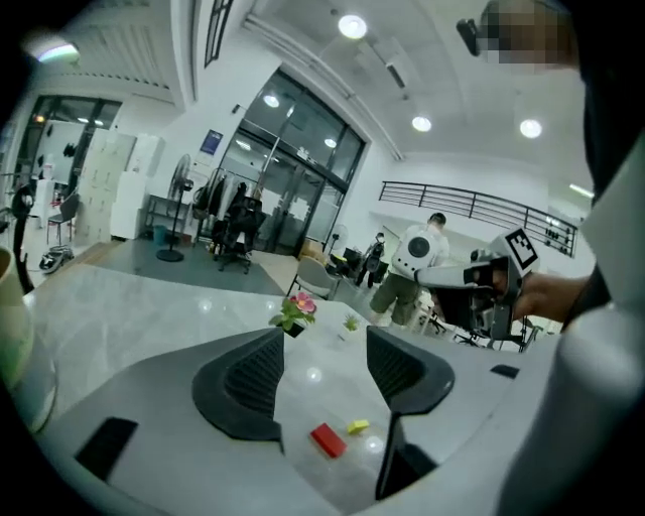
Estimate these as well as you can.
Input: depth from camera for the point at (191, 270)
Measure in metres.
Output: 1.62
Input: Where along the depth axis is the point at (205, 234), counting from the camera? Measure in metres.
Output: 2.74
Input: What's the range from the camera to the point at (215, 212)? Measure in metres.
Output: 2.45
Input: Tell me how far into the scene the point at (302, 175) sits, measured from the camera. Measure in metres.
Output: 3.74
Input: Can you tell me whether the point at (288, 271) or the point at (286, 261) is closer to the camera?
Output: point at (288, 271)
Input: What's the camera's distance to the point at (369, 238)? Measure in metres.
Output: 5.90
